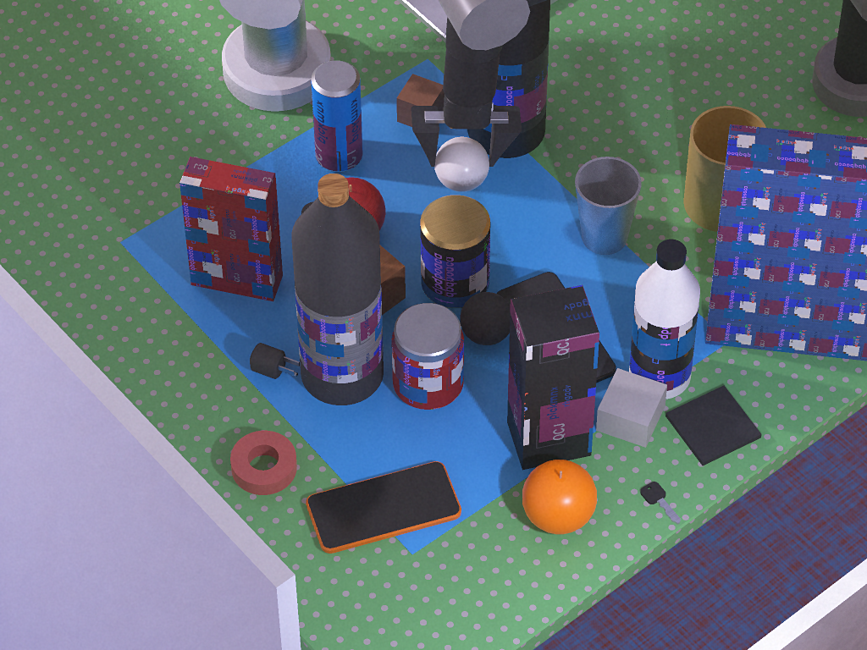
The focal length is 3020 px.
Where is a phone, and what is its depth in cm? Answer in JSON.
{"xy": [383, 507], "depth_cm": 308.6}
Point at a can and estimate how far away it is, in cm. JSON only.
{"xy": [337, 115], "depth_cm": 328.1}
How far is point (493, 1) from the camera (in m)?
3.011
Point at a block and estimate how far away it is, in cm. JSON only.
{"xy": [631, 407], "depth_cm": 312.2}
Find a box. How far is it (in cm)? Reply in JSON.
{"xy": [552, 376], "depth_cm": 300.0}
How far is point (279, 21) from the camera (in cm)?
330.3
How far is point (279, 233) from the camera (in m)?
3.311
